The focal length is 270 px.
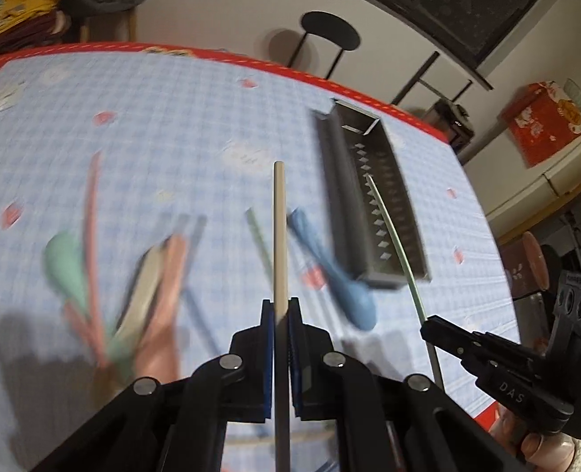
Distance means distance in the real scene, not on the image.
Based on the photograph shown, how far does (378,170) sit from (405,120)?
0.27 metres

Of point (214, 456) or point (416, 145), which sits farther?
point (416, 145)

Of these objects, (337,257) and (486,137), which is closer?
(337,257)

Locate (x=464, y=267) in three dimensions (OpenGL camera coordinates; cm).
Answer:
(30.1, -5.2, -40.4)

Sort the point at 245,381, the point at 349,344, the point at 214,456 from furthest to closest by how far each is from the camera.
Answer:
the point at 349,344 > the point at 245,381 > the point at 214,456

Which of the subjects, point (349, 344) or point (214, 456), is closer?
point (214, 456)

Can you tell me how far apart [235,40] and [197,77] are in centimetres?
87.3

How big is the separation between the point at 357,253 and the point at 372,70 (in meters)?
1.30

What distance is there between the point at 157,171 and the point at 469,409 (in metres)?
0.52

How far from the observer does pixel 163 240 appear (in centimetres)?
22.8

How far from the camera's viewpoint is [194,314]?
0.21 meters

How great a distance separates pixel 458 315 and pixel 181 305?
37.7 centimetres

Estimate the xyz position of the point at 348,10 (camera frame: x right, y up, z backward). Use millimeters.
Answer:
(265, 980, -874)

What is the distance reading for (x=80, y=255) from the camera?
187mm

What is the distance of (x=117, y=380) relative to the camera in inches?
5.67

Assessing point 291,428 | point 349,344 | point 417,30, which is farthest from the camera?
point 417,30

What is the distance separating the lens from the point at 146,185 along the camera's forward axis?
9.60 inches

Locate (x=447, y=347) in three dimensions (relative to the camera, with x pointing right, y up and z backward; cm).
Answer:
(12.2, -8.4, -17.3)

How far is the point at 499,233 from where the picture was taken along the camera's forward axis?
5.545ft

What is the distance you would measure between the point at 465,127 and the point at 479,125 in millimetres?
738

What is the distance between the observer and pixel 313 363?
7.9 cm

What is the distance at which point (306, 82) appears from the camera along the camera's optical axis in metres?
0.46

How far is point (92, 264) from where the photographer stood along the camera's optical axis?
17.6 centimetres
